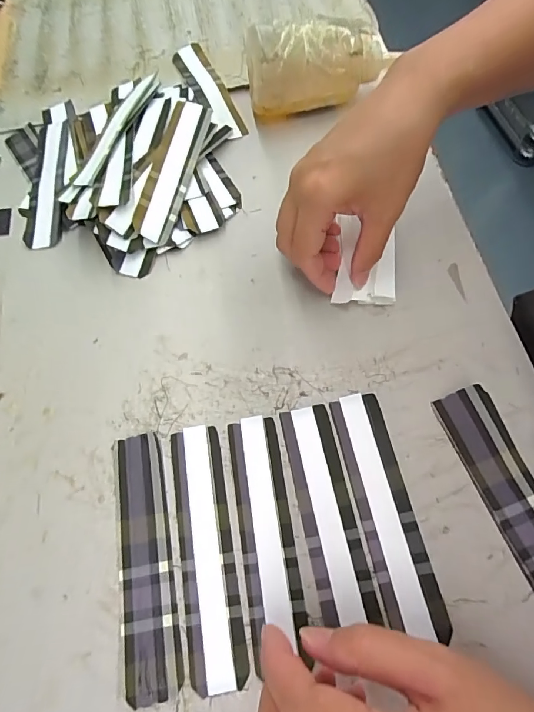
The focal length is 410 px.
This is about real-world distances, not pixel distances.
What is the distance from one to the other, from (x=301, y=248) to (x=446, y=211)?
0.144 m

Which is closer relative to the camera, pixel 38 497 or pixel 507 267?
pixel 38 497

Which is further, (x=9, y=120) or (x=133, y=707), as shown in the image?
(x=9, y=120)

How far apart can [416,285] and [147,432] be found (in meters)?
0.219

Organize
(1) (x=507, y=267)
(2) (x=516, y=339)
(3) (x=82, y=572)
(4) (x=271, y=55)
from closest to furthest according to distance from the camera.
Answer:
1. (3) (x=82, y=572)
2. (2) (x=516, y=339)
3. (4) (x=271, y=55)
4. (1) (x=507, y=267)

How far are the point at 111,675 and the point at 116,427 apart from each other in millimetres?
137

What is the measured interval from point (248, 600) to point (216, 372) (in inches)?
5.57

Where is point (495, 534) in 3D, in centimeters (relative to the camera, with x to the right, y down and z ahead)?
(13.2, 10.3, 23.6)

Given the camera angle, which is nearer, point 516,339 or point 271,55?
point 516,339

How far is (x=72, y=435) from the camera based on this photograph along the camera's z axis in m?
0.275

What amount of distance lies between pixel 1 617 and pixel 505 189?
60.40 inches

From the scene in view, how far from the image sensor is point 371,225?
0.854 feet

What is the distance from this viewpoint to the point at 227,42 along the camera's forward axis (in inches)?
16.91

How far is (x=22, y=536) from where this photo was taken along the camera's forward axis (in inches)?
9.70

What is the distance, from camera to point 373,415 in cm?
26.9

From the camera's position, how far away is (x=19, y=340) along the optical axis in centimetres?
30.5

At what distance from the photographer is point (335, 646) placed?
17.6cm

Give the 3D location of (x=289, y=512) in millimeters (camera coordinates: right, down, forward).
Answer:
(14, 96, 251)

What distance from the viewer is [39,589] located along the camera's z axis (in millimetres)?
235

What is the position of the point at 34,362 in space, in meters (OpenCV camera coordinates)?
(-0.169, 0.005, 0.297)

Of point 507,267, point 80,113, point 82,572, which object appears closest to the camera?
point 82,572

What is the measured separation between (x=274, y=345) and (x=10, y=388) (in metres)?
0.190

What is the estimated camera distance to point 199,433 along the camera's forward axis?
0.892 ft
